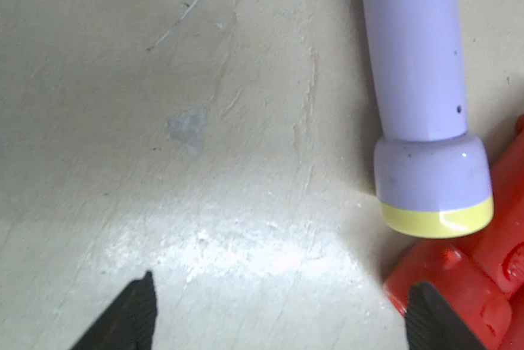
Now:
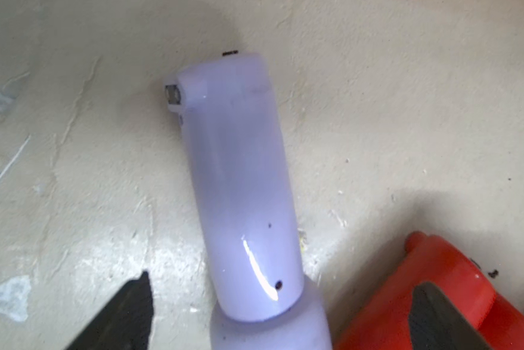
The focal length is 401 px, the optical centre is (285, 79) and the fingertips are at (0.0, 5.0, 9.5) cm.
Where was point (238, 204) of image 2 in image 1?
[427, 32]
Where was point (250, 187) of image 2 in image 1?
[439, 17]
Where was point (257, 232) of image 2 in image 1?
[443, 57]
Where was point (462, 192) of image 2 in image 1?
out of view
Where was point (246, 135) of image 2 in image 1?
out of view
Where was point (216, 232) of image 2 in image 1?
[400, 60]
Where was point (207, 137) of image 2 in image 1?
out of view
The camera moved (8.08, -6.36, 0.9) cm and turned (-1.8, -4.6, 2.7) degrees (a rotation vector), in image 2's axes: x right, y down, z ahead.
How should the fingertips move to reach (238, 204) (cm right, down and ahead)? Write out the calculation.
In image 1: (427, 32)
Lens distortion: small
With the camera's turn undone = (427, 32) rotated by (1.8, 4.6, -2.7) degrees = (462, 10)
Disparity in x = 462 - 238 = 224 px
Pixels from centre = 462 - 285 = 177 px
Depth = (focal length × move right - pixels from centre × move ahead) / disparity = (401 × 8.08 - 177 × 0.9) / 224 = (3240.08 - 159.3) / 224 = 3080.78 / 224 = 13.8 cm
Right of the camera ≈ -1.6 cm
Down from the camera ≈ 4.0 cm
Offset = (right, down, depth) - fingertips = (-1.6, 4.0, 13.8) - (0.0, 5.0, 9.5) = (-1.6, -1.0, 4.3) cm
Would the fingertips close on that exact spot? no
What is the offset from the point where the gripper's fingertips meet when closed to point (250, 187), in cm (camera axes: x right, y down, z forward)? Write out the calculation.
In image 1: (439, 17)
Lens distortion: small
With the camera's turn undone = (439, 17) rotated by (1.8, 4.6, -2.7) degrees = (475, -7)
Disparity in x = 475 - 250 = 225 px
Pixels from centre = 475 - 285 = 190 px
Depth = (focal length × move right - pixels from centre × move ahead) / disparity = (401 × 8.08 - 190 × 0.9) / 225 = (3240.08 - 171) / 225 = 3069.08 / 225 = 13.6 cm
Right of the camera ≈ -1.2 cm
Down from the camera ≈ 3.4 cm
Offset = (right, down, depth) - fingertips = (-1.2, 3.4, 13.6) - (0.0, 5.0, 9.5) = (-1.2, -1.6, 4.1) cm
Would the fingertips close on that exact spot? no
